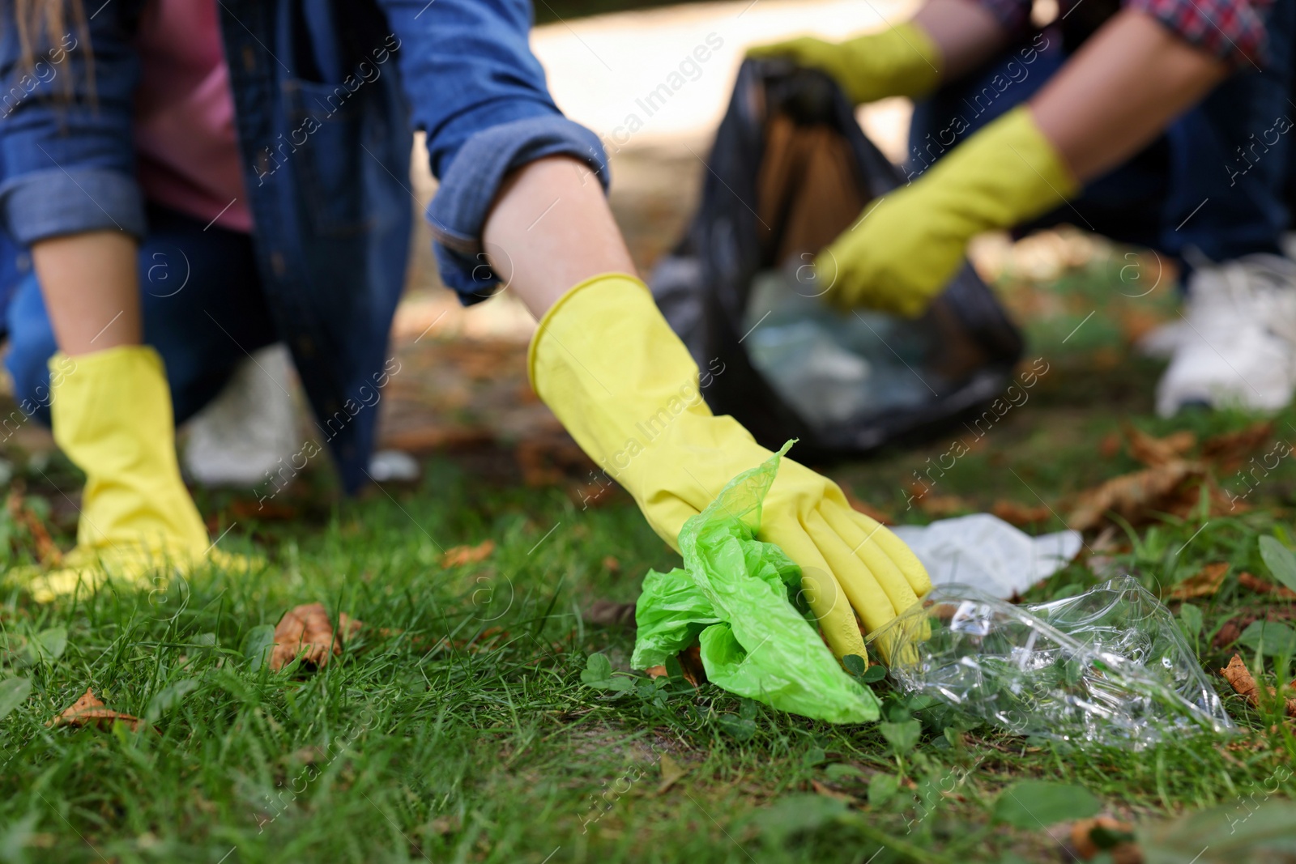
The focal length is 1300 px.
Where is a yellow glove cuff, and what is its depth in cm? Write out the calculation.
Pixel: (559, 311)
Edge pixels: (526, 355), (628, 274)
Size in pixels = sqrt((628 - 526)**2 + (355 - 274)**2) = 130 px
True size ~ 7.5 cm
Distance = focal length * true size / size in pixels = 1300 * 7.5 / 130 = 75.0 cm
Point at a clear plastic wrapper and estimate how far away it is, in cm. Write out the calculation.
Pixel: (1056, 665)
Edge pixels: (872, 636), (1215, 691)
Size in pixels = sqrt((1215 - 872)**2 + (691 - 636)**2) = 347 px
True size ~ 17.7 cm
Distance = focal length * true size / size in pixels = 1300 * 17.7 / 347 = 66.3 cm
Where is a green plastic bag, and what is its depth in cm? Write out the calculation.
Pixel: (745, 613)
Edge pixels: (686, 522), (833, 721)
Size in pixels = sqrt((833 - 686)**2 + (721 - 522)**2) = 247 px
True size ~ 12.5 cm
Distance = focal length * true size / size in pixels = 1300 * 12.5 / 247 = 65.8 cm
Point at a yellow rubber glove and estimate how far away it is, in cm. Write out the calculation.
Pixel: (704, 453)
Edge pixels: (544, 317), (894, 615)
Size in pixels = sqrt((894 - 544)**2 + (615 - 317)**2) = 460 px
True size ~ 25.6 cm
Distance = focal length * true size / size in pixels = 1300 * 25.6 / 460 = 72.3 cm
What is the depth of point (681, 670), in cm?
69.4
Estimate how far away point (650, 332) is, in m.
0.742
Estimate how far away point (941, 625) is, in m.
0.701
